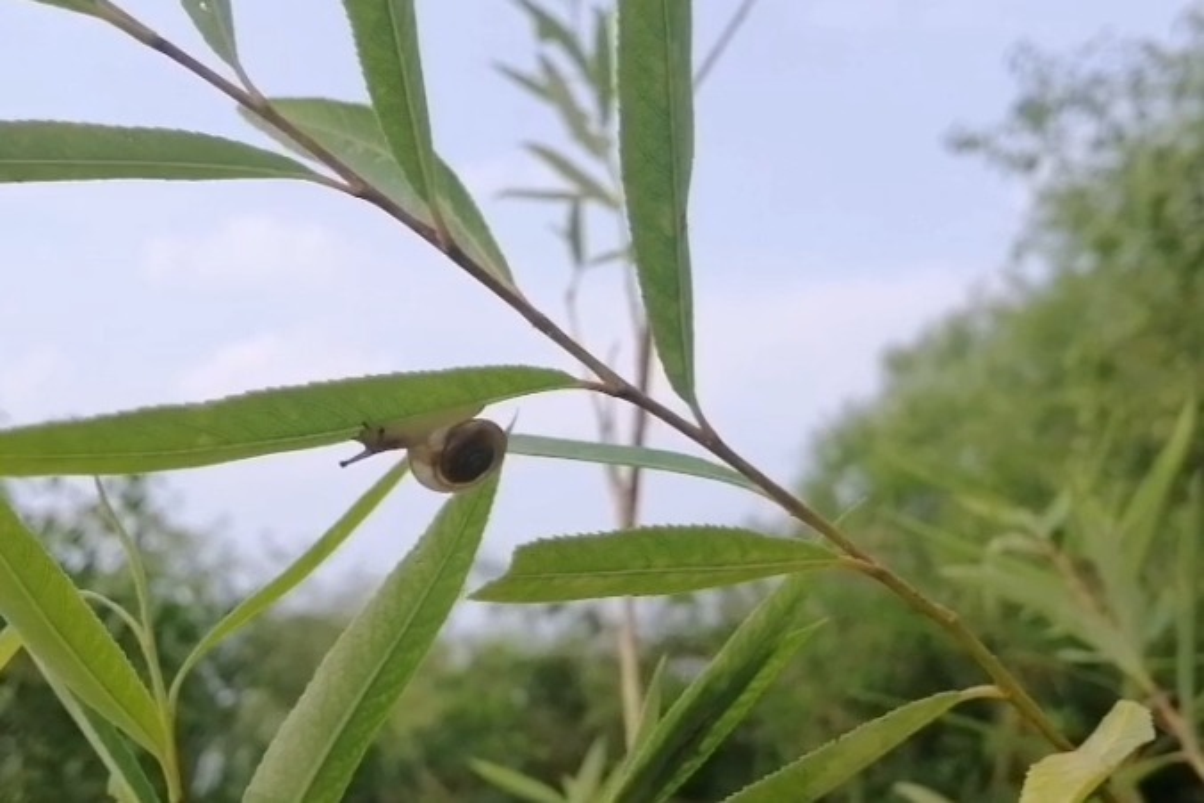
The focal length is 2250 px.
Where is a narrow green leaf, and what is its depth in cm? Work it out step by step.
Position in the image: (647, 565)
Endpoints: (472, 597), (832, 554)
Apparent size = √((832 - 472)² + (597 - 554)²) = 363 px
Real size ≈ 5.5 cm
Depth = focal length × real size / apparent size = 2250 × 5.5 / 363 = 34.1 cm
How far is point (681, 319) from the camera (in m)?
0.354
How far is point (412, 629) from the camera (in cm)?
34.3
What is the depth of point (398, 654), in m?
0.343
